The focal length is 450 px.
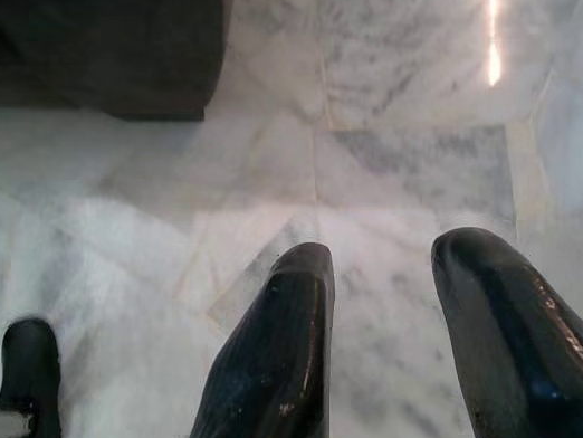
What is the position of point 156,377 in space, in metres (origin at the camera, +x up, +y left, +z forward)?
(-0.229, 0.194, 0.659)

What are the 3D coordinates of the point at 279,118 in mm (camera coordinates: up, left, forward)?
(158, 17, 726)

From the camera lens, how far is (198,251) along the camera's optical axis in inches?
27.13

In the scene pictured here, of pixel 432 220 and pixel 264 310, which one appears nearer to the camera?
pixel 264 310

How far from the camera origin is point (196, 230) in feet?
2.277

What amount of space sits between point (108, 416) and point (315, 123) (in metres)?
0.532

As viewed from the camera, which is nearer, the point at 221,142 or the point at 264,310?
the point at 264,310

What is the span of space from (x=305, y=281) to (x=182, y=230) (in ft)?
2.100

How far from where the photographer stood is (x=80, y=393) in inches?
25.68

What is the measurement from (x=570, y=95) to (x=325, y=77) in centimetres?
42.6

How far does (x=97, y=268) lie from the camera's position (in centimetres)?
68.0

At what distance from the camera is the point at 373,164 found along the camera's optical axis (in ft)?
2.367

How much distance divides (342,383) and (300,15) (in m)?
0.594

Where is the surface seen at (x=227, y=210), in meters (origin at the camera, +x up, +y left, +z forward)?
(0.012, 0.097, 0.701)

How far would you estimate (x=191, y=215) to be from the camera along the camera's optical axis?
2.288 ft

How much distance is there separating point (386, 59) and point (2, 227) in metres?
0.647

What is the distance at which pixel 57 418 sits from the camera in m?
0.637

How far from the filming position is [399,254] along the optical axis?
2.305 ft

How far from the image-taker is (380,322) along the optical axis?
68.5 centimetres

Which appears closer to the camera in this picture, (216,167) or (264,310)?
(264,310)

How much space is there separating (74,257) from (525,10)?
2.781ft
